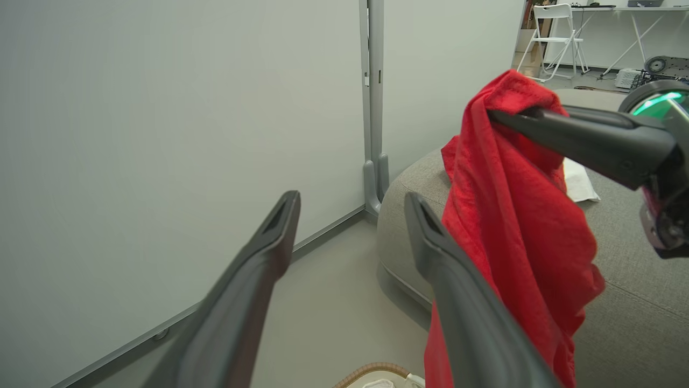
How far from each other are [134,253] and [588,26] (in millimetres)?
4534

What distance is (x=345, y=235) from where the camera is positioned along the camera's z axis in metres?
0.89

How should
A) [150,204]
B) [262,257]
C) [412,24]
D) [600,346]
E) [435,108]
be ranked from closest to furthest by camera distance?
[262,257], [600,346], [150,204], [412,24], [435,108]

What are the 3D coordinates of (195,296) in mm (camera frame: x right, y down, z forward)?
(-348, 260, 595)

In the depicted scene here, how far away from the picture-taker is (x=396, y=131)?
34.73 inches

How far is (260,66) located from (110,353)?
0.67 metres

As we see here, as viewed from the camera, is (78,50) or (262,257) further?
(78,50)

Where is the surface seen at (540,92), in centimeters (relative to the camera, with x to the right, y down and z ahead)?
(9.7, -4.5, 12.7)

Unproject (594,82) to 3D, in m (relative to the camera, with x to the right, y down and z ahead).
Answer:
(2.740, -1.125, 2.748)

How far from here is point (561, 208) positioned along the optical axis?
11.5 cm

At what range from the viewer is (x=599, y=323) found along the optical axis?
0.31 metres

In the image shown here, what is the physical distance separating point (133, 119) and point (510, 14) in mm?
1444

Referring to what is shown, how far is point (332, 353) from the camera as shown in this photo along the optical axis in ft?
1.85

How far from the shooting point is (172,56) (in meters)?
0.42

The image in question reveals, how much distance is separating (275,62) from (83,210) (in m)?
0.43

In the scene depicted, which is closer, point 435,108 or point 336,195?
point 336,195

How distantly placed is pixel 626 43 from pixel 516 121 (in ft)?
14.05

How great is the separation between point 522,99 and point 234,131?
515 millimetres

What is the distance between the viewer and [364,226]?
922mm

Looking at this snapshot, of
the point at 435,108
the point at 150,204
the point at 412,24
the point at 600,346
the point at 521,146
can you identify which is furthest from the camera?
the point at 435,108

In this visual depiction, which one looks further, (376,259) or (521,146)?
(376,259)

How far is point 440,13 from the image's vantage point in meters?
0.82

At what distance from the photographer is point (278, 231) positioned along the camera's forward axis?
7.5 cm
